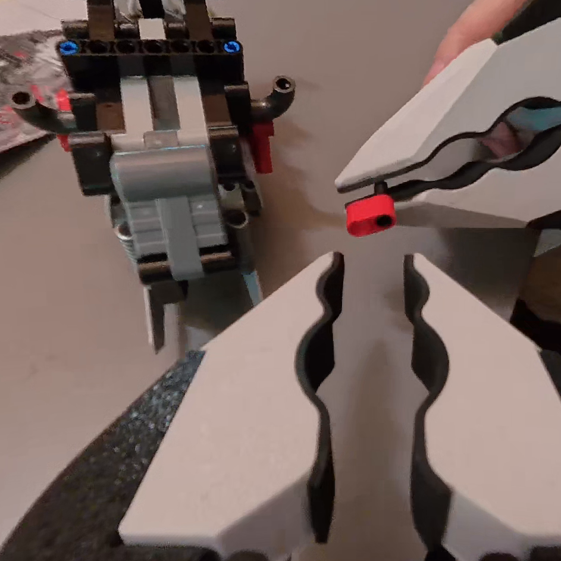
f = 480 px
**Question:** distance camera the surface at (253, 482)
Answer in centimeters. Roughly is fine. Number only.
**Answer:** 7

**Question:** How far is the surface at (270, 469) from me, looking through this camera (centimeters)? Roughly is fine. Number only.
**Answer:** 7

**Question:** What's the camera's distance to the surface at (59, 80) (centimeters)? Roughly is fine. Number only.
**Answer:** 29

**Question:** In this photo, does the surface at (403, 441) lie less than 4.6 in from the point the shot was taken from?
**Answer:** No.

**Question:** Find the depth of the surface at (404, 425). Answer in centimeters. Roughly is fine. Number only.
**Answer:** 17

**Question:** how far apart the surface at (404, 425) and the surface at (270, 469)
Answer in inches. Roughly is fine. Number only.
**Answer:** 5

